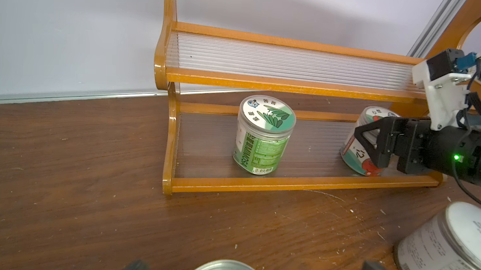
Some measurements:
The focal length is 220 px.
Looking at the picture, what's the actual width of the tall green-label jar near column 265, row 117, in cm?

It measures about 7.3 centimetres.

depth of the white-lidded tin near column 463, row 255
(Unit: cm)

Maybe 23.2 centimetres.

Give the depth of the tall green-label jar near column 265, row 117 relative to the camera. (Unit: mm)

I'd say 307 millimetres.

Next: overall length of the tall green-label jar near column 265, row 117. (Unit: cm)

Roughly 11.3 centimetres at its longest.

